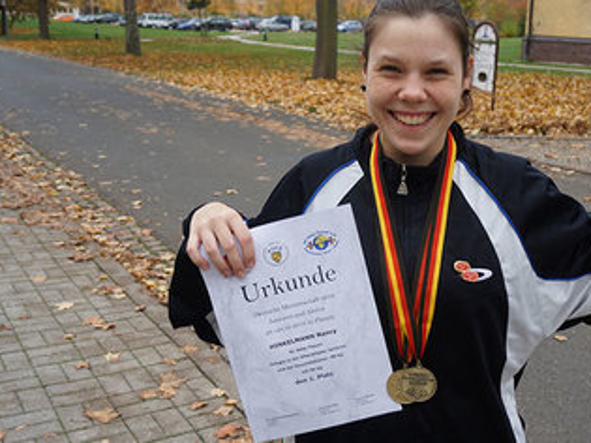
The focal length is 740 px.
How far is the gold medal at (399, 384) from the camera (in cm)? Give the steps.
Endpoints: (394, 370), (400, 404)
Physical size ≈ 7.9 cm
Apparent size = √((400 − 394)² + (404 − 370)²) = 35 px
Depth = focal length × physical size ÷ apparent size = 740 × 7.9 ÷ 35 = 167.0 cm
